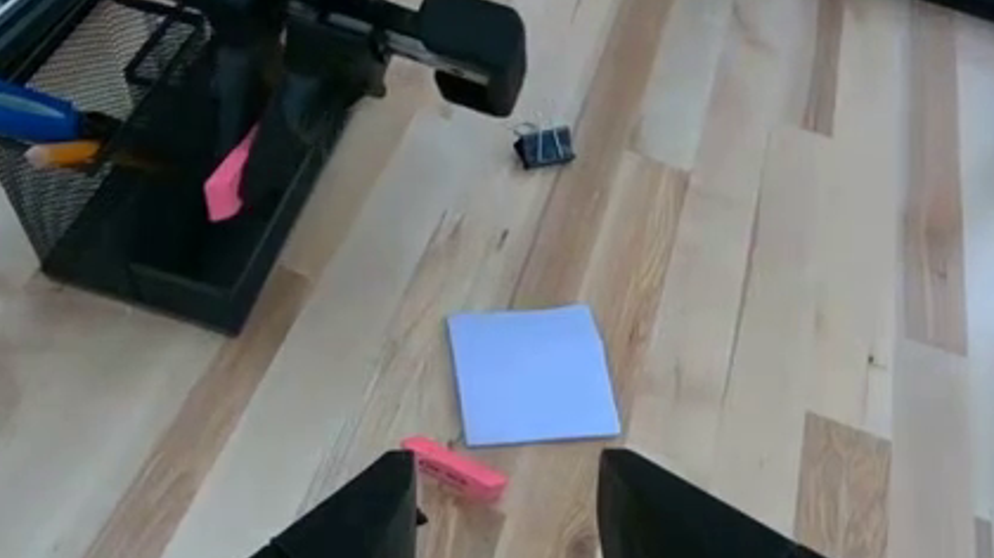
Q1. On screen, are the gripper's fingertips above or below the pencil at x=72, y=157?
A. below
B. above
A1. A

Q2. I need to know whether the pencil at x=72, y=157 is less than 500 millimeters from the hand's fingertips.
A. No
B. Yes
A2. B

